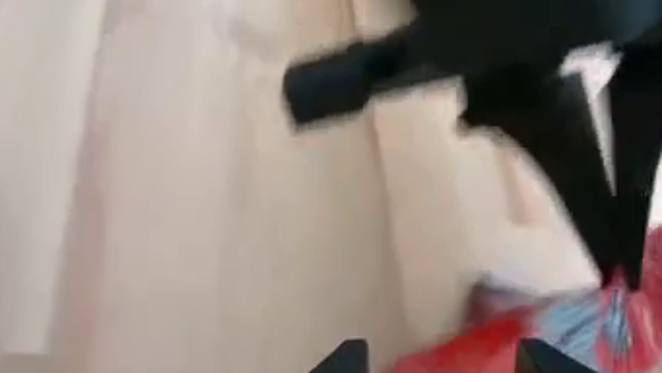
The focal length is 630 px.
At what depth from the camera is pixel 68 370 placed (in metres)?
0.221

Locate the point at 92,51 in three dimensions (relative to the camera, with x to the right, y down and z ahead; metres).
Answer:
(-0.114, -0.064, 0.324)

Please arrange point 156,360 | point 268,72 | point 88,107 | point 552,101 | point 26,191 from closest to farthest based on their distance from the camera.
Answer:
1. point 552,101
2. point 156,360
3. point 26,191
4. point 88,107
5. point 268,72

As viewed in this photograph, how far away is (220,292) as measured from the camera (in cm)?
25.6

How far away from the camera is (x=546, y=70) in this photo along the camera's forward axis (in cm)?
17.9

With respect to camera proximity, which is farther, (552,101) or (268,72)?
(268,72)

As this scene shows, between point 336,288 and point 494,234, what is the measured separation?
9.6cm

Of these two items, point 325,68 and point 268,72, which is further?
point 268,72

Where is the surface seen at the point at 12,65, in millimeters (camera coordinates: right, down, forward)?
(-143, -54, 305)

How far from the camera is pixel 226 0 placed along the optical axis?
1.241ft

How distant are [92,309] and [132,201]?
0.053 m

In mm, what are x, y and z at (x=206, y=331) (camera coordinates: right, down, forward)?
(-47, 56, 243)

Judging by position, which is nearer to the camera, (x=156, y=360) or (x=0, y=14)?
(x=156, y=360)

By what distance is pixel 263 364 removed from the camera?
240 millimetres

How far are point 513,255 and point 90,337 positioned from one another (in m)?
0.197

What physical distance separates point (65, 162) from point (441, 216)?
6.79 inches

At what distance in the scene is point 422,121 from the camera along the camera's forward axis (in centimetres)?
35.9

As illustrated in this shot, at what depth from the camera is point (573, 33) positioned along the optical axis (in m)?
0.123

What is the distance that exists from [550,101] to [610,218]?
42 mm

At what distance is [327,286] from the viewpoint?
270mm

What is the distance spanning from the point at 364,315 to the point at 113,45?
0.603 ft

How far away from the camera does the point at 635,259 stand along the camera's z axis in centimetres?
18.8

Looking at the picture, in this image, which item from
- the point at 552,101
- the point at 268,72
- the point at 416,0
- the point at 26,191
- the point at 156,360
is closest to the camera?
the point at 416,0
